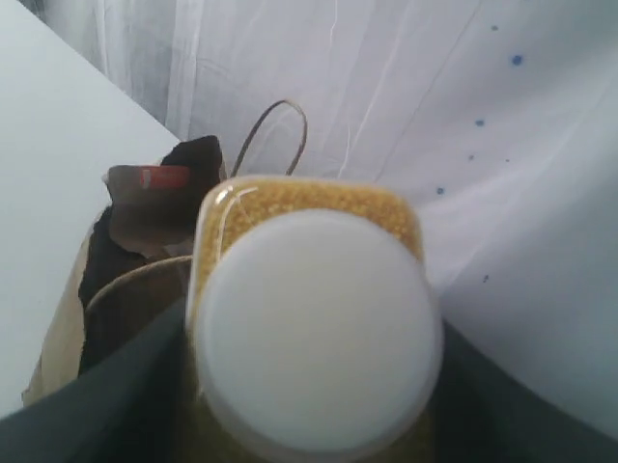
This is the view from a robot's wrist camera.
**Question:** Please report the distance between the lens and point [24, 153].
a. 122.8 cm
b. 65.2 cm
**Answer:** b

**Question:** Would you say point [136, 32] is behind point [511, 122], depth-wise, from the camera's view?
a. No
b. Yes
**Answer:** b

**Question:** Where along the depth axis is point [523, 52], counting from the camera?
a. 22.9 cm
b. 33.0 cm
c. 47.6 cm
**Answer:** c

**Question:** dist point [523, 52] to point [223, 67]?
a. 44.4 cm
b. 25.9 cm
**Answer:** a

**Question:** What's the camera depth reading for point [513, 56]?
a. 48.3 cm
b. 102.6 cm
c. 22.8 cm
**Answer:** a

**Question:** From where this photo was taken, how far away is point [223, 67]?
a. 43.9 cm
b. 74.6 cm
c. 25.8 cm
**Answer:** b

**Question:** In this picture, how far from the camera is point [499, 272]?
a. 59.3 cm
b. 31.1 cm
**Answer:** a

